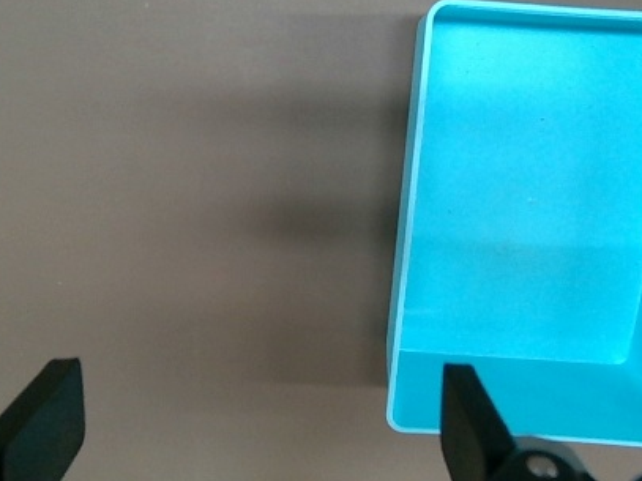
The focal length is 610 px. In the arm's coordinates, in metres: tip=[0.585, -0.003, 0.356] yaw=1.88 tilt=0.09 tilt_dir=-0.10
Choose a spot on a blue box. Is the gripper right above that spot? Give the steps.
Blue box: pixel (590, 147)
Where the gripper would land: (306, 143)
Offset right in the image ≈ 0.241 m
Offset up in the image ≈ -0.006 m
Image right, in the arm's axes = (cos(yaw), sin(yaw)) = (cos(1.88), sin(1.88)) = (-0.304, 0.953)
Image up, in the arm's axes = (-sin(yaw), cos(yaw)) = (-0.953, -0.304)
Move = offset right * image right + offset up * image up = 0.241 * (-0.304, 0.953) + (-0.006) * (-0.953, -0.304) = (-0.068, 0.231) m
Goal = tip + move = (0.585, -0.003) + (-0.068, 0.231) = (0.517, 0.228) m
Distance to move = sqrt((-0.068)^2 + 0.231^2) = 0.241 m
Lined up (within 0.02 m)? 0.241 >= 0.02, so no
